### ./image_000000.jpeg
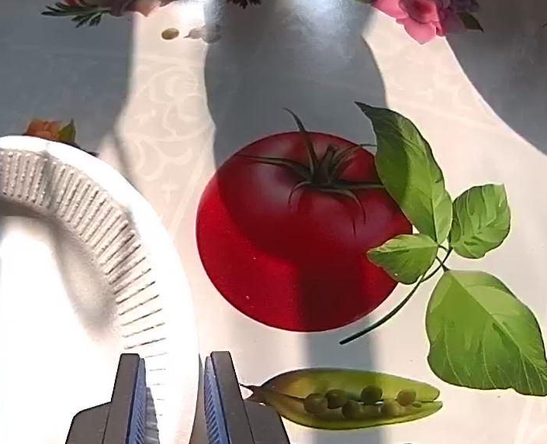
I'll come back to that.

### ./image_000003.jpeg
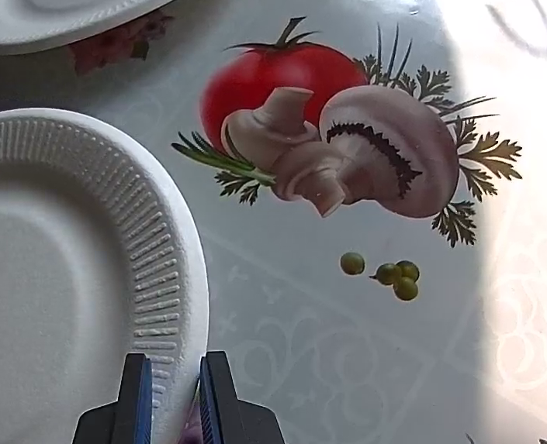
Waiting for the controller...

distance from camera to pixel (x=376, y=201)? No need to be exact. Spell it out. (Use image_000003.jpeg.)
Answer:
One hundred fifty-six millimetres.
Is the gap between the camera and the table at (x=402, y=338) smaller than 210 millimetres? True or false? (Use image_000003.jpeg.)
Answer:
True.
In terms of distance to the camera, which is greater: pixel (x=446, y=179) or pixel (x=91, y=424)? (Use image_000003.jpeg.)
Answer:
Pixel (x=446, y=179).
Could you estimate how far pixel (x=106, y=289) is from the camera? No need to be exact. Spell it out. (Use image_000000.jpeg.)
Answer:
One hundred forty millimetres.
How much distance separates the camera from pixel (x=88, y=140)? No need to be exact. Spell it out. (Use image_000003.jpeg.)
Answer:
One hundred fifty-four millimetres.
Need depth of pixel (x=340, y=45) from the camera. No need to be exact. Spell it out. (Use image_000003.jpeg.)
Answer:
One hundred eighty-seven millimetres.
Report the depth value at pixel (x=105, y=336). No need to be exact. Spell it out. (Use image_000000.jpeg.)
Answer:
One hundred thirty-seven millimetres.
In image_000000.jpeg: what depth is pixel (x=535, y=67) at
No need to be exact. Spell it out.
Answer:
One hundred seventy-two millimetres.
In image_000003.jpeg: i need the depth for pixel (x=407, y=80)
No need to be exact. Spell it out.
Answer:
One hundred seventy-seven millimetres.
